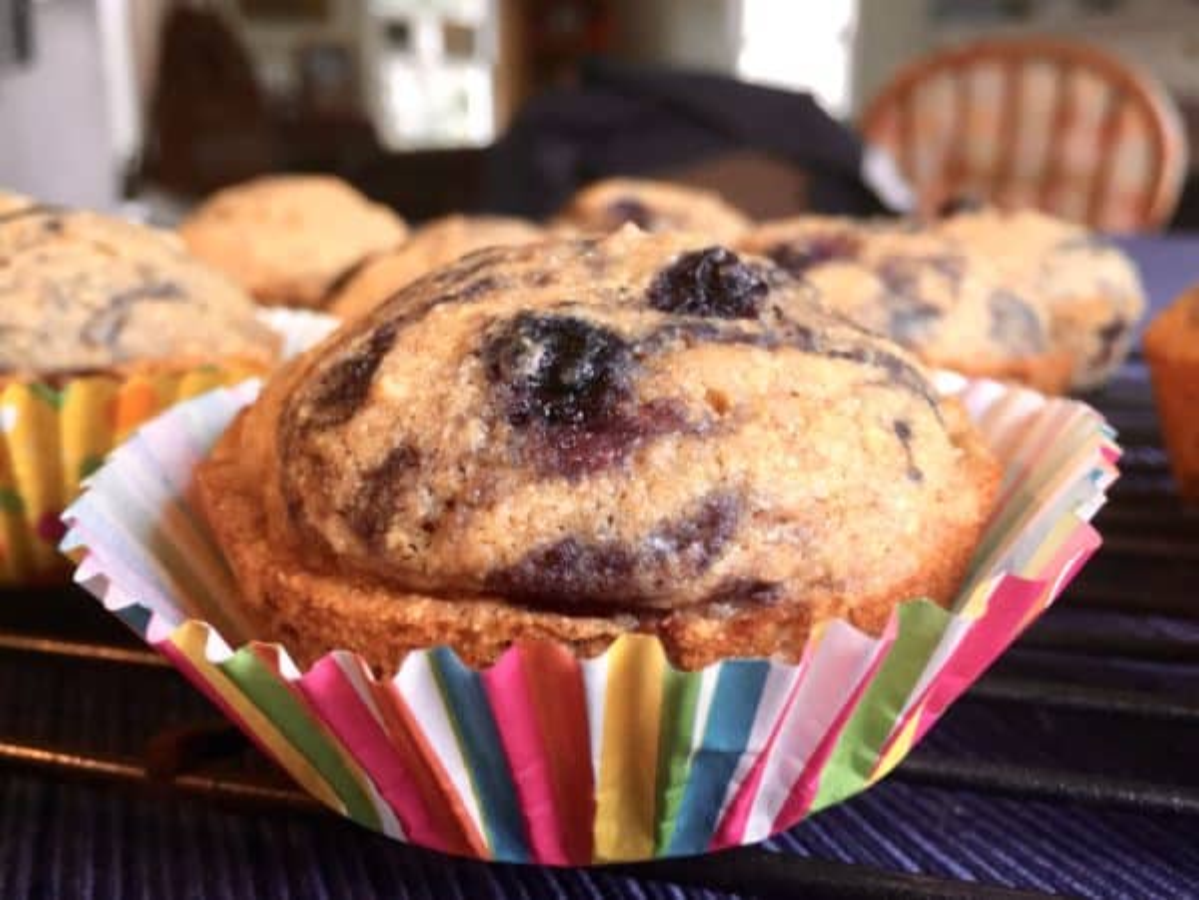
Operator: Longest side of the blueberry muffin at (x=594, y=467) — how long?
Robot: About 6.6 centimetres.
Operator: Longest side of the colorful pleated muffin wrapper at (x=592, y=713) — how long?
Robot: About 7.6 centimetres.
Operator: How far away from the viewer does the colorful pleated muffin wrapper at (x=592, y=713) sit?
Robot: About 14.8 centimetres.
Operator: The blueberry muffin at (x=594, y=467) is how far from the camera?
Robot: About 15.6 centimetres.
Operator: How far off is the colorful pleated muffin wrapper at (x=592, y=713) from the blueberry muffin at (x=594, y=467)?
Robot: About 2.0 centimetres.
